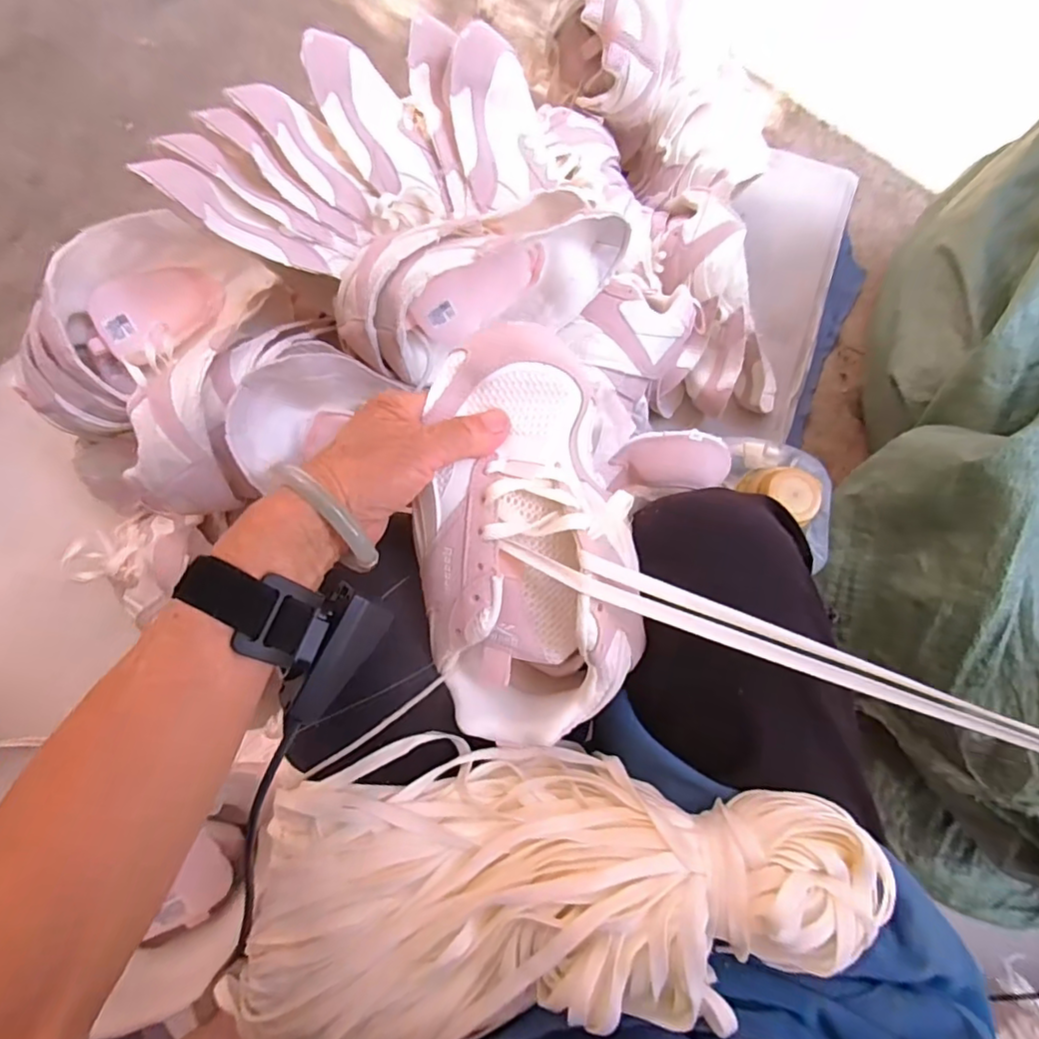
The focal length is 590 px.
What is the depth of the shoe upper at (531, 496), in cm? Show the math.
Endpoints: (507, 322), (542, 745)
True size ≈ 23.9 cm
Size in pixels = √((542 - 507)² + (745 - 322)²) = 424 px
Depth = focal length × true size / size in pixels = 590 × 23.9 / 424 = 33.3 cm
